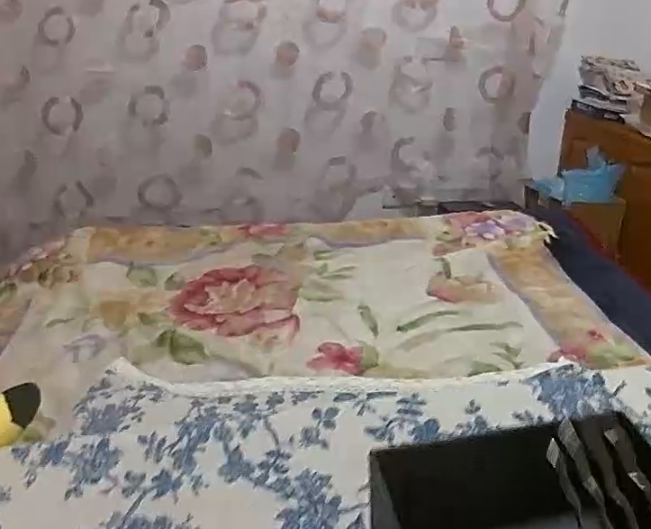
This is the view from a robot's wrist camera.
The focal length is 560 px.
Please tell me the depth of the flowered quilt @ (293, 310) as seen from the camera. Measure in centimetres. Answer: 102.8 centimetres
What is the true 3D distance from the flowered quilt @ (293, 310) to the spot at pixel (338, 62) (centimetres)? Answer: 121.5 centimetres
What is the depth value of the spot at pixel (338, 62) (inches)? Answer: 75.7 inches
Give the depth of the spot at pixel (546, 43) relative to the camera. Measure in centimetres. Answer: 195.5 centimetres
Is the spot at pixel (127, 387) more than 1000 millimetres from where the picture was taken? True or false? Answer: false
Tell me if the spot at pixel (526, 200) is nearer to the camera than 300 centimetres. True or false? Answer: true
